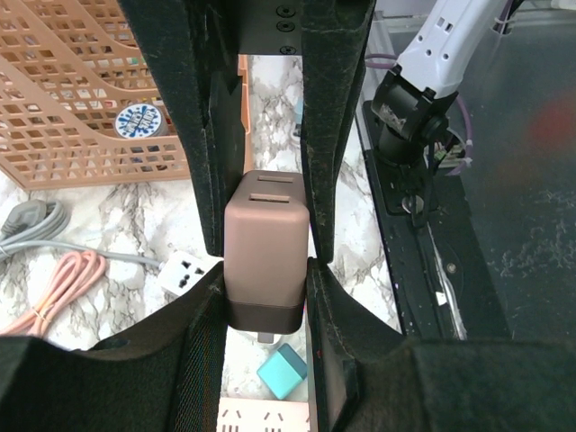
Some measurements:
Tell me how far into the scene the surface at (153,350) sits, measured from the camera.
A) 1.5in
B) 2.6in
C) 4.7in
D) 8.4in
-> B
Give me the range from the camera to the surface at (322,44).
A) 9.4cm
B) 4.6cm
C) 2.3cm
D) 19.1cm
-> A
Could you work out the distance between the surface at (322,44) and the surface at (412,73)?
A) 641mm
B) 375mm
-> B
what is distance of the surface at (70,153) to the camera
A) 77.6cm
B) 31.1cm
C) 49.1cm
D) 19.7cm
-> C
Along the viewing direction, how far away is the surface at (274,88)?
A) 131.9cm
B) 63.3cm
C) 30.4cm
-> B
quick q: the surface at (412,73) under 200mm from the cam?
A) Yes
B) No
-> B
